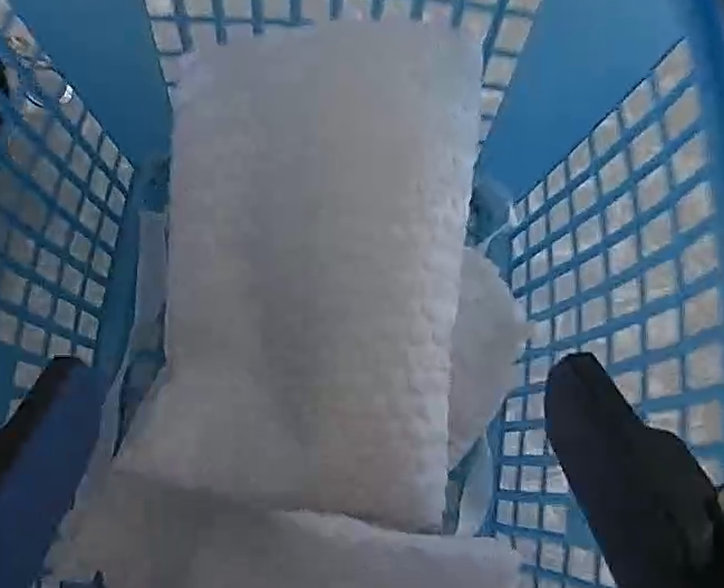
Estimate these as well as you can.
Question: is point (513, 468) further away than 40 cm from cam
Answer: nope

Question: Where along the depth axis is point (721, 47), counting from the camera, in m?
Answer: roughly 0.138 m

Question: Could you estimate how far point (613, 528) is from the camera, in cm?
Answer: roughly 8.5 cm

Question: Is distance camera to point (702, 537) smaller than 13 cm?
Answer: yep

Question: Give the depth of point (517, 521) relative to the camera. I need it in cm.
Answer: roughly 22.1 cm

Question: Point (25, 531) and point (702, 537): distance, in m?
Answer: roughly 0.083 m

